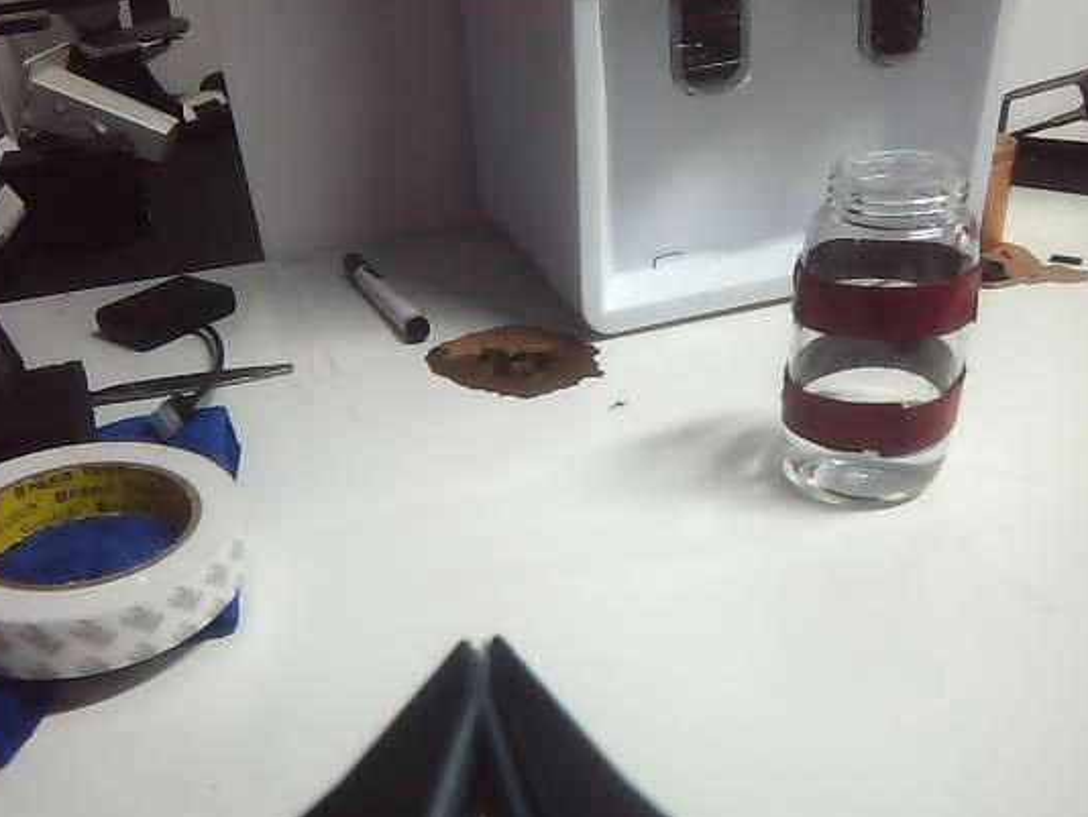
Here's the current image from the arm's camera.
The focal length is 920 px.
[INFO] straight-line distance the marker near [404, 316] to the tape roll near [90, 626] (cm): 30.7
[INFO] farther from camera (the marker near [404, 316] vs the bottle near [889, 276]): marker
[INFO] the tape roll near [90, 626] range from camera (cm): 30.2
